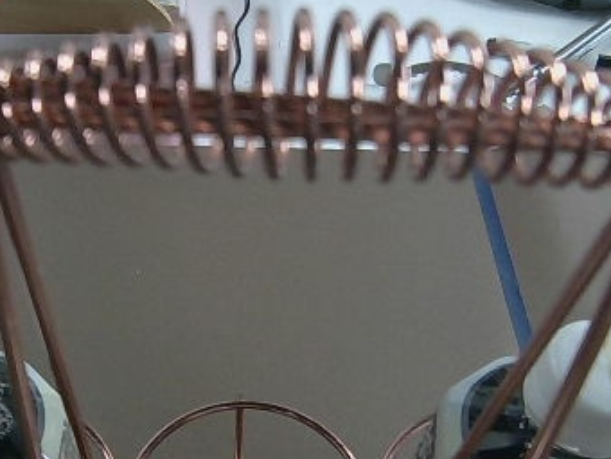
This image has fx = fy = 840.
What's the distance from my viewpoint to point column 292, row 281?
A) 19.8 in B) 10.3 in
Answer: A)
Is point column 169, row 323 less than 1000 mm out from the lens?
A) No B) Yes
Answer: B)
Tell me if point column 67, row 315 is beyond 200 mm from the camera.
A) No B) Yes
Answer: B)
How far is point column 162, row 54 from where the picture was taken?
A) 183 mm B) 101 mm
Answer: B)
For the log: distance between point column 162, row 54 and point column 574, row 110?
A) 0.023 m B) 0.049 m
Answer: B)
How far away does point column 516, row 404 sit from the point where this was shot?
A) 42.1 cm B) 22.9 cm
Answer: B)
